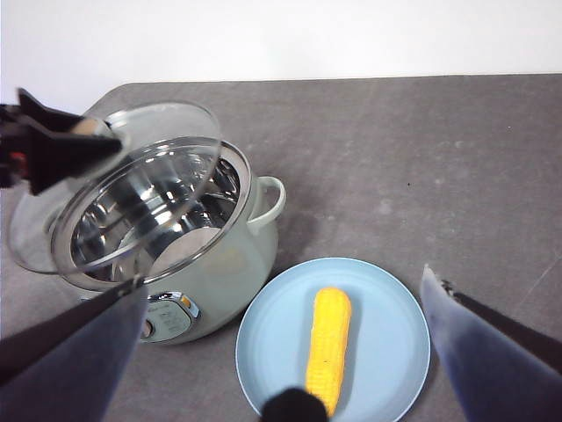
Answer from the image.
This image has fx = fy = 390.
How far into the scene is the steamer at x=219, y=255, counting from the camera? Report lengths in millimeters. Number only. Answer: 397
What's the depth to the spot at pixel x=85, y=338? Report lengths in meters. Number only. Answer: 0.093
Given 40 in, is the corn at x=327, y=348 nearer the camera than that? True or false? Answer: True.
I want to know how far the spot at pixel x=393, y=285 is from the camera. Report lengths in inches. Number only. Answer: 17.3
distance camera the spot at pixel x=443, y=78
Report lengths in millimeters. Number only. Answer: 721
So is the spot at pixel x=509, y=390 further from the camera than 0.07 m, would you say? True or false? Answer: True.
